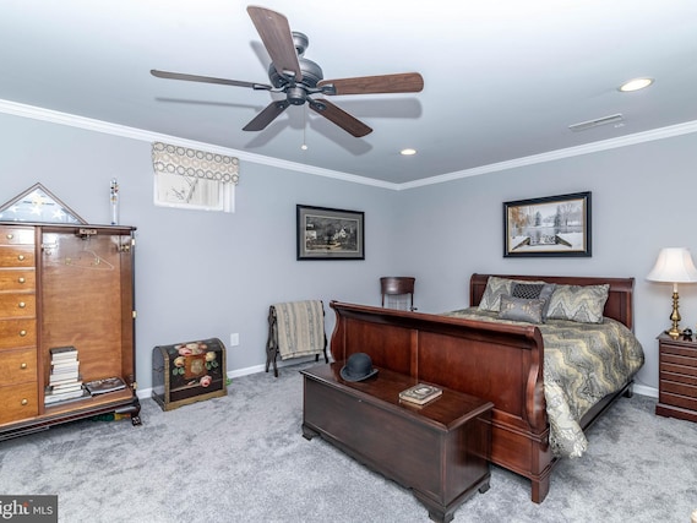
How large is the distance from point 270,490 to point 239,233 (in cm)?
272

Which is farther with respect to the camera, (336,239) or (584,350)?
(336,239)

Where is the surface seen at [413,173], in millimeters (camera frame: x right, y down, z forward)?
(876, -1181, 5040)

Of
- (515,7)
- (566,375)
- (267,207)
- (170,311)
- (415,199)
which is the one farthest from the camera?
(415,199)

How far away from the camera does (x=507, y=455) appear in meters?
2.10

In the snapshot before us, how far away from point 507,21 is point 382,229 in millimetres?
3911

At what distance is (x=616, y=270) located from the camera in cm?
365

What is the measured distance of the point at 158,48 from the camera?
2161 mm

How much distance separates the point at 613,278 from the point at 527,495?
8.32 ft

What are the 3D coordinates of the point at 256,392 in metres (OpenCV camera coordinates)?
(-0.89, 1.27, 3.73)

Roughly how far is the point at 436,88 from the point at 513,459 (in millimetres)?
2366

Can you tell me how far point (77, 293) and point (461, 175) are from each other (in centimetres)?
431

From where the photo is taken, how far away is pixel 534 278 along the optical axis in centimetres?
416

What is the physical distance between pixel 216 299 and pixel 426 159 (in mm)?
2818

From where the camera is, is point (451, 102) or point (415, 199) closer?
point (451, 102)

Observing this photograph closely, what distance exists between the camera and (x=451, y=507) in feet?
6.16

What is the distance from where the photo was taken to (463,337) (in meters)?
2.31

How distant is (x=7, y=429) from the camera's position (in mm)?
2581

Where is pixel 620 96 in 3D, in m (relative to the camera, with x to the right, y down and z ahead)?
(1.96, -1.19, 2.64)

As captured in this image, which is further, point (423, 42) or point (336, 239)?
point (336, 239)

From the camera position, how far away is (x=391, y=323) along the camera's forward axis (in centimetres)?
279

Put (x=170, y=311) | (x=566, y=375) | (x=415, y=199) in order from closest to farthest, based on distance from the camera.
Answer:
1. (x=566, y=375)
2. (x=170, y=311)
3. (x=415, y=199)

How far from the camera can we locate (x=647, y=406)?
322cm
